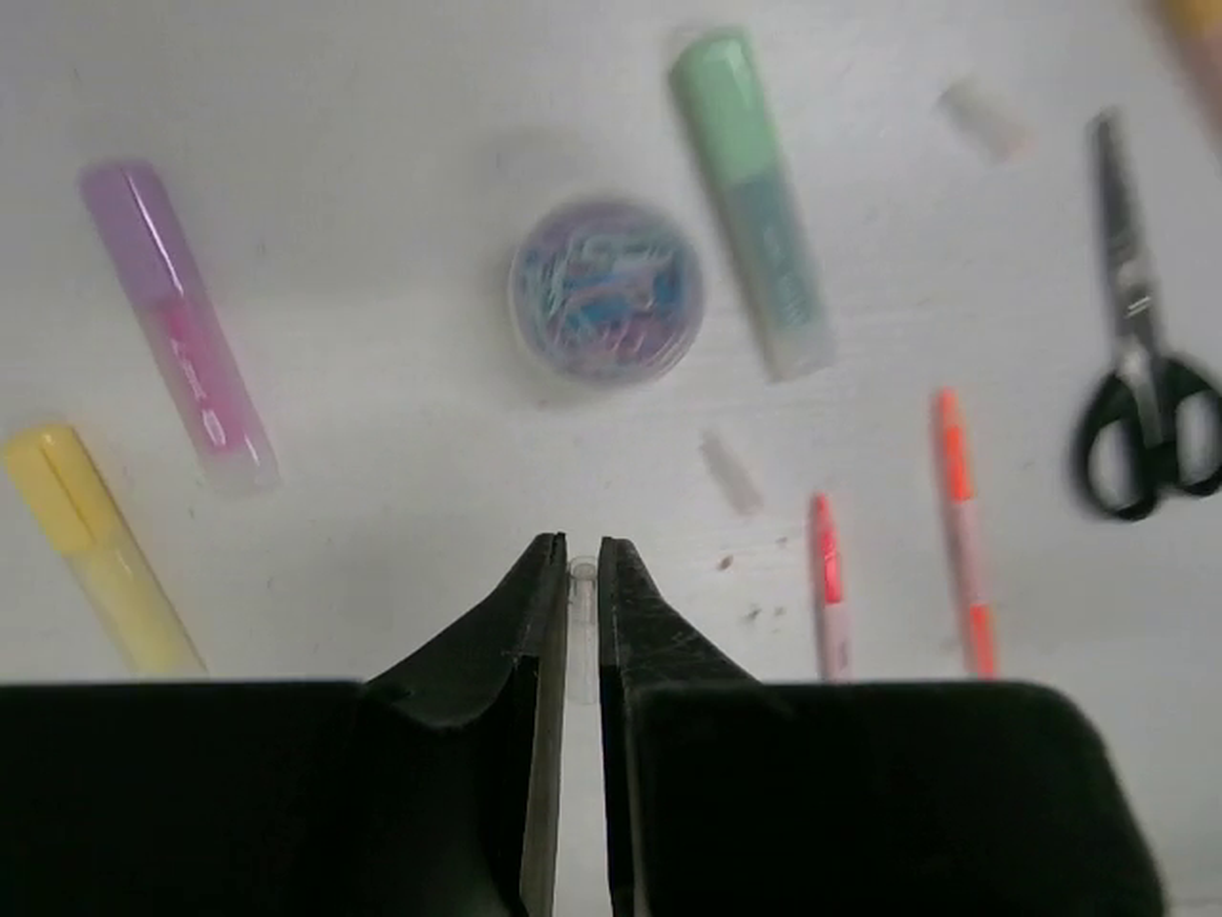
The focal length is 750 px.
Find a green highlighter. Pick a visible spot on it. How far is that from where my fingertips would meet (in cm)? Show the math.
Where the fingertips would meet: at (587, 550), depth ≈ 14.9 cm
Green highlighter: at (715, 77), depth ≈ 24.1 cm
Ahead = object depth - fingertip depth = 24.1 - 14.9 = 9.2 cm
Right of the fingertips ≈ 3.8 cm
Down from the fingertips ≈ -14.3 cm
Distance = √(ahead² + right² + down²) = √(9.2² + 3.8² + (-14.3)²) = 17.4 cm
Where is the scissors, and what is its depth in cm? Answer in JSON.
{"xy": [1142, 392], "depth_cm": 29.2}
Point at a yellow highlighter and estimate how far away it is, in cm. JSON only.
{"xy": [48, 463], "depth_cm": 26.0}
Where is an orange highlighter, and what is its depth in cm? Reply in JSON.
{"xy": [951, 440], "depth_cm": 29.4}
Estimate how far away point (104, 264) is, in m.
0.26
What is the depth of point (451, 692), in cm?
7.3
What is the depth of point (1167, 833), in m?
0.36
